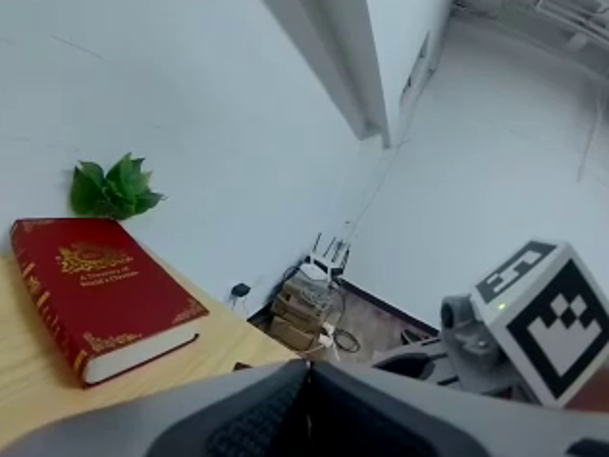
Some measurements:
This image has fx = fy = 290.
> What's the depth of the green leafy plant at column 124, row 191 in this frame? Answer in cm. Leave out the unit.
45.6
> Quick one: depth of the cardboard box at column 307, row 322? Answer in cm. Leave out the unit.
180.3
